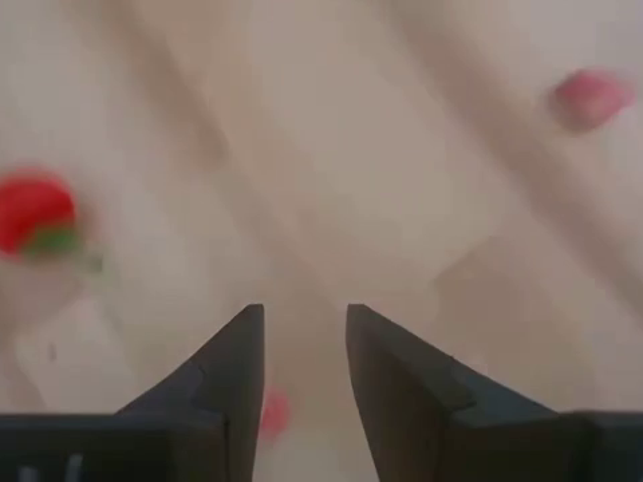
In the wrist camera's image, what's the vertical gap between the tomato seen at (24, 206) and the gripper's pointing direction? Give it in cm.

Up: 0.5 centimeters

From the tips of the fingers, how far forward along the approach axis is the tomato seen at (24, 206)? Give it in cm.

Approximately 8.4 centimeters

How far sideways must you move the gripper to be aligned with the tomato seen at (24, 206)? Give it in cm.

Left: 11.7 centimeters

